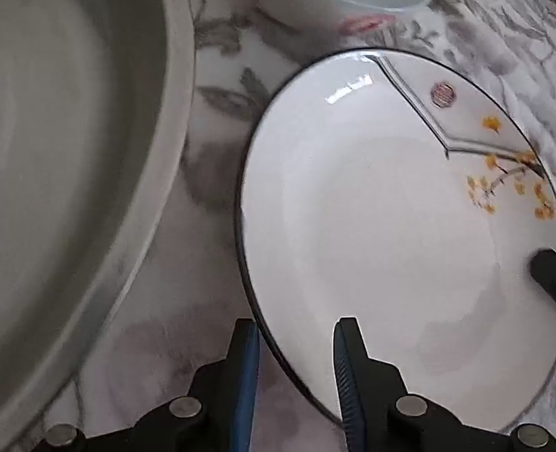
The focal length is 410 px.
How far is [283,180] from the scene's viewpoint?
16.3cm

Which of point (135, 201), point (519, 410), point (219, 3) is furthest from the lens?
point (219, 3)

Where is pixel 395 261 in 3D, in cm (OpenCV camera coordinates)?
(5.2, 1.6, 17.4)

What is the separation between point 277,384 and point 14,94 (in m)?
0.146

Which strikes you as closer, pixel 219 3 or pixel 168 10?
pixel 168 10

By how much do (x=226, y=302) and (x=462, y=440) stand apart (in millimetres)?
102

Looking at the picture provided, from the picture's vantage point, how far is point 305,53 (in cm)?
19.5

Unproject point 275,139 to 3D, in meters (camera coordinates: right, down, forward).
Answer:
(-0.001, -0.034, 0.158)

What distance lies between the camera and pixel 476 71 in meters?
0.239

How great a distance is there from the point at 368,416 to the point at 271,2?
6.41 inches

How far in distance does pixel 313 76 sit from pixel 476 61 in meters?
0.156

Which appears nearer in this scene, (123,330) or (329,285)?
(123,330)

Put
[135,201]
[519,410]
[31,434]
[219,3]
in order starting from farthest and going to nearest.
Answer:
[219,3] → [519,410] → [31,434] → [135,201]

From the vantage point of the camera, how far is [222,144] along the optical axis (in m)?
0.167

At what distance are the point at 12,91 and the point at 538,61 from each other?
379mm

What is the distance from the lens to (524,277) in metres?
0.186

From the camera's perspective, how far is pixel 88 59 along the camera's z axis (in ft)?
0.410

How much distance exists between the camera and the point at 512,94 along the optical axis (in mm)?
247

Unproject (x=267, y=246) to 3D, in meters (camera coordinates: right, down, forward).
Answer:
(-0.004, 0.007, 0.150)

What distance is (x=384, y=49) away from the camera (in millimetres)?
178

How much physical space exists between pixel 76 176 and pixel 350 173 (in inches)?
4.52

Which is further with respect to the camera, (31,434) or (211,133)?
(211,133)

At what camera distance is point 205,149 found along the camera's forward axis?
16.4cm
